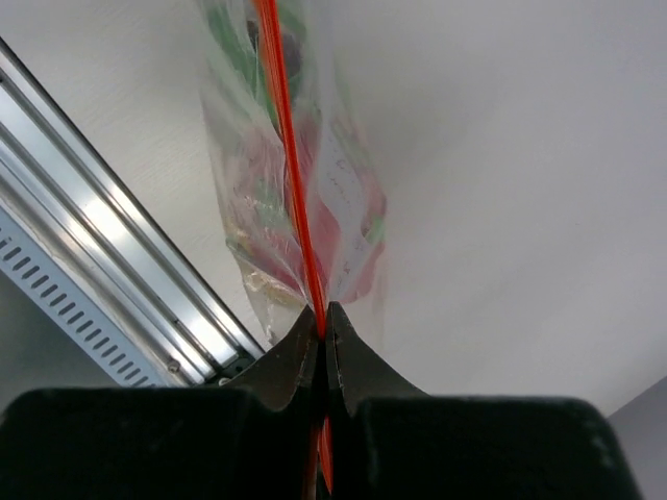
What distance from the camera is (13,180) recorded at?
1.112ft

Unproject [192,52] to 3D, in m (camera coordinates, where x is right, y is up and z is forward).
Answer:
(-0.119, 0.170, 0.342)

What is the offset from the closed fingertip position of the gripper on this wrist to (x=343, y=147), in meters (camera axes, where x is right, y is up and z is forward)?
(0.013, 0.119, 0.231)

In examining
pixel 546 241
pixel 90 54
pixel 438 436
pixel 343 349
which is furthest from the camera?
pixel 546 241

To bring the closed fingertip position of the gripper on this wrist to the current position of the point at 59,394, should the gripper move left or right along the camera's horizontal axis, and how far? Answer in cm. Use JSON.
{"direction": "left", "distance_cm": 1.9}

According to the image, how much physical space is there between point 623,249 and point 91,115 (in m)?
0.555

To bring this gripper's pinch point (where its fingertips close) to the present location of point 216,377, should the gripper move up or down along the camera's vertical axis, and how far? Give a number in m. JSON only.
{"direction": "down", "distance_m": 0.104}

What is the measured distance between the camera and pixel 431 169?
1.306 feet

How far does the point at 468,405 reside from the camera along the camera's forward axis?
0.110 ft

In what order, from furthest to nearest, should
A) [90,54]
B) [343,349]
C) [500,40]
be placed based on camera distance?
[500,40]
[90,54]
[343,349]

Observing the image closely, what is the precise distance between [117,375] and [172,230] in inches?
6.08

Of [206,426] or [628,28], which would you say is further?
[628,28]

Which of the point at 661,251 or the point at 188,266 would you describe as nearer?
the point at 188,266

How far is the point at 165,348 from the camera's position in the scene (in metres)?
0.396

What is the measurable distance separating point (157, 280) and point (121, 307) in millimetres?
43

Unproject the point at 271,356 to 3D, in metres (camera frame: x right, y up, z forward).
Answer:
(-0.014, -0.024, 0.093)

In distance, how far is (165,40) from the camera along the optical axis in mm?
337

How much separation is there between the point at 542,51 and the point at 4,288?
546mm

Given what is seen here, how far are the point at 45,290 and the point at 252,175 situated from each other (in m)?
0.215

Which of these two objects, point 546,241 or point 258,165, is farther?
point 546,241

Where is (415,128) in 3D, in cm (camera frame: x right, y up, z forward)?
(7.8, 11.9, 38.7)

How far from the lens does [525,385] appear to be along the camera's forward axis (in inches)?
18.76

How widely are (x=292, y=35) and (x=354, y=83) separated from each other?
0.067 m

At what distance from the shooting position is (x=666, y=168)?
1.445 ft

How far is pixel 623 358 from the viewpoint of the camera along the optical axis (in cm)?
49.2

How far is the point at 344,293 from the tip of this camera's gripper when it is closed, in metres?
0.263

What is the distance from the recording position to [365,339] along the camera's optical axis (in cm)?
42.9
